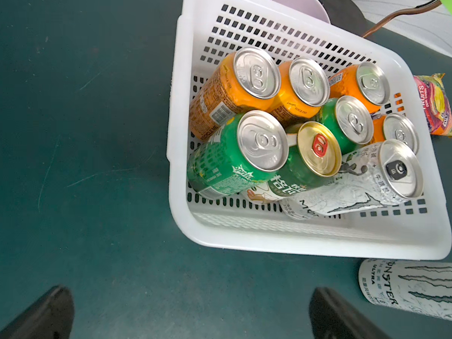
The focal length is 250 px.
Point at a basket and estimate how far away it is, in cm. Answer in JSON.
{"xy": [227, 18], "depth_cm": 31.2}
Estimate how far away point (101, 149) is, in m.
0.292
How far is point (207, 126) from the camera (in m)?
0.293
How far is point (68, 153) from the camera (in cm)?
28.0
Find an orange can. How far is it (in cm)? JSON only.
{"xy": [360, 81], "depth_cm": 30.0}
